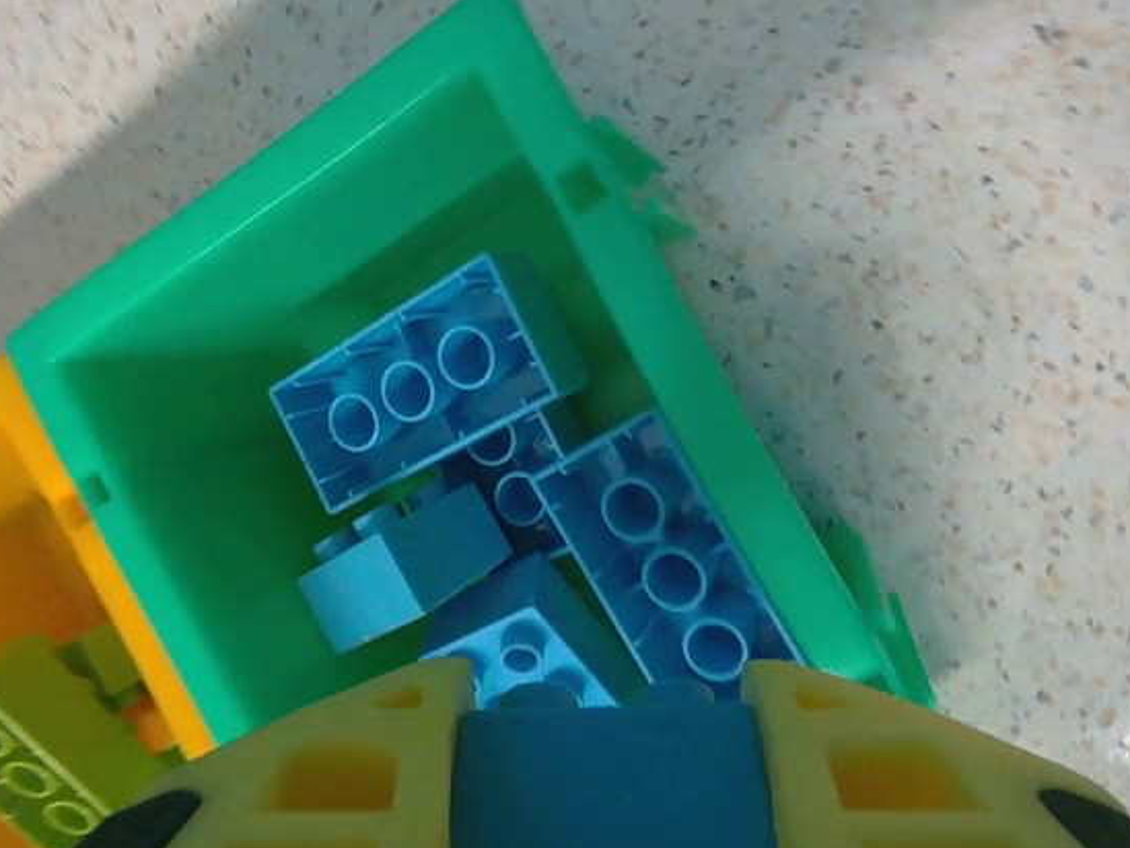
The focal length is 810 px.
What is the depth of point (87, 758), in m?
0.206
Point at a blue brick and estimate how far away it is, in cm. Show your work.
Pixel: (396, 564)
Edges: (311, 606), (493, 515)
Size in the image = √((493 − 311)² + (606 − 515)²) = 203 px
True size ≈ 4.4 cm
Distance = focal length × true size ÷ size in the image = 810 × 4.4 ÷ 203 = 17.6 cm
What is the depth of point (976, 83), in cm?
17.5
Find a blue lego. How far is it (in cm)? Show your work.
Pixel: (478, 352)
Edges: (391, 312), (461, 448)
Size in the image = √((461 − 391)² + (448 − 312)²) = 153 px
True size ≈ 3.2 cm
Distance = focal length × true size ÷ size in the image = 810 × 3.2 ÷ 153 = 16.9 cm
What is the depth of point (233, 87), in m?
0.223
